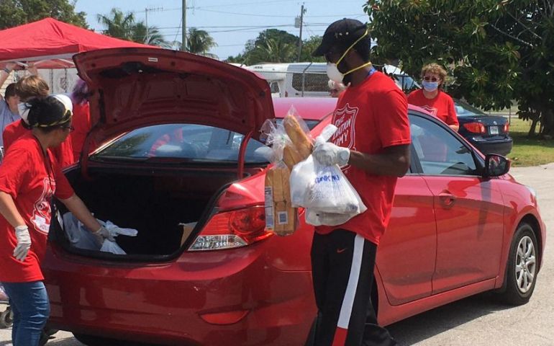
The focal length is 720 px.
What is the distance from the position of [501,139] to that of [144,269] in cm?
1265

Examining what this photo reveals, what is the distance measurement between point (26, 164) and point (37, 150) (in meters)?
0.12

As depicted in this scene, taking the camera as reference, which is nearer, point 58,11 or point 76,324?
point 76,324

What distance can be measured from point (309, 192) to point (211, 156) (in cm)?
168

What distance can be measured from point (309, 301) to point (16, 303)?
5.02ft

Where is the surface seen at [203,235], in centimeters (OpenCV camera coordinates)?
(-38, 32, 370)

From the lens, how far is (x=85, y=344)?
4789mm

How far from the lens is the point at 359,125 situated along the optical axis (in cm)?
328

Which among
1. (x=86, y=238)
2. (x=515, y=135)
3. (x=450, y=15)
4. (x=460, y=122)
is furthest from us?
(x=515, y=135)

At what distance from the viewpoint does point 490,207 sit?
5.15m

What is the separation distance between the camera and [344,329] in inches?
128

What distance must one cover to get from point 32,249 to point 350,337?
173cm

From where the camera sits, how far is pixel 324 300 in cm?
337

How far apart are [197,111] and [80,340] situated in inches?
65.8

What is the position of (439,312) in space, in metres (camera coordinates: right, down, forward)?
(1.27, 1.09, 5.66)

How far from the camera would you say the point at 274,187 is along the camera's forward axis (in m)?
3.36

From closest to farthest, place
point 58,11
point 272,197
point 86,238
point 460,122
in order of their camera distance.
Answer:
point 272,197 → point 86,238 → point 460,122 → point 58,11

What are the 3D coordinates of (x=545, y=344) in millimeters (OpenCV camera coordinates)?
(1809, 1153, 4875)

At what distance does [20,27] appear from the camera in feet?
34.4

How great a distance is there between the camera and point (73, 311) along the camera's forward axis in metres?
3.92

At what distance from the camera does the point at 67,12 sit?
3897 centimetres

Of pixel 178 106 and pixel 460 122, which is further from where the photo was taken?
pixel 460 122

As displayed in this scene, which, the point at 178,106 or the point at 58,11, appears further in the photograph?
the point at 58,11
